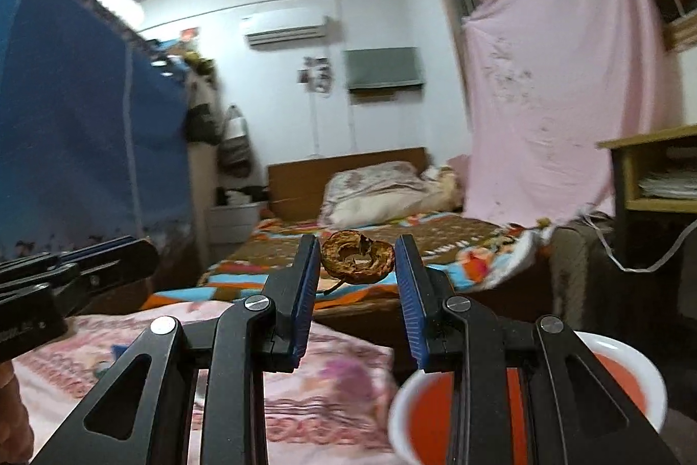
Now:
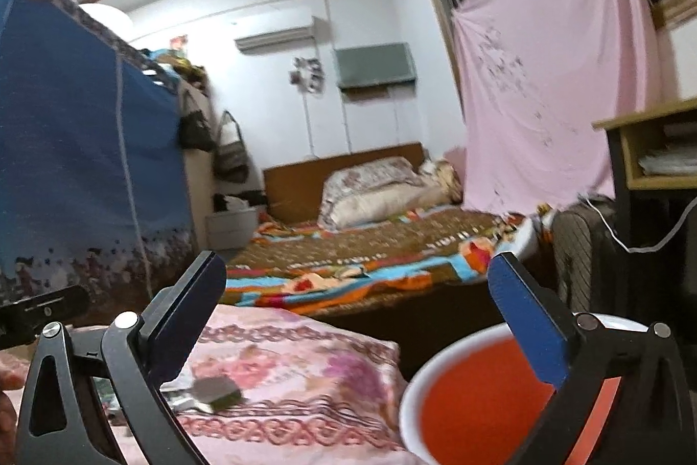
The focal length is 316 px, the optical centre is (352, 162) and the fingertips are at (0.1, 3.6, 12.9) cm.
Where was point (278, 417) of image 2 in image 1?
[274, 415]
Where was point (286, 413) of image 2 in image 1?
[283, 412]
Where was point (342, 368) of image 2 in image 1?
[337, 371]
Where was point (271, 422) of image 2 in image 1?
[268, 419]
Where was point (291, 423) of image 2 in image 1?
[287, 422]
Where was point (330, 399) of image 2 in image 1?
[325, 400]
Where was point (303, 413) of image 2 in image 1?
[299, 412]
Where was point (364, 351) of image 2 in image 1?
[359, 355]
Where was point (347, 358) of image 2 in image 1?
[342, 361]
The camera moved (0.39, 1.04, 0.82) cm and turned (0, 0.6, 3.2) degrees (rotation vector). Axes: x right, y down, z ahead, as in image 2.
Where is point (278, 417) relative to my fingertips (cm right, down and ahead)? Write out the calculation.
In image 1: (274, 415)
Lens distortion: too large to triangulate
Depth ≈ 16.4 cm
Right of the camera ≈ -5.3 cm
Down from the camera ≈ 18.0 cm
Offset = (right, down, depth) − fingertips = (-5.3, 18.0, 16.4) − (0.1, 3.6, 12.9) = (-5.4, 14.4, 3.5) cm
If I closed now, would that point be between the fingertips? no
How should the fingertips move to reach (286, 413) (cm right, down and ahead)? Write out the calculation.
In image 1: (283, 412)
Lens distortion: too large to triangulate
Depth ≈ 16.9 cm
Right of the camera ≈ -4.7 cm
Down from the camera ≈ 18.0 cm
Offset = (right, down, depth) − fingertips = (-4.7, 18.0, 16.9) − (0.1, 3.6, 12.9) = (-4.8, 14.4, 4.0) cm
If I closed now, would that point be between the fingertips? no
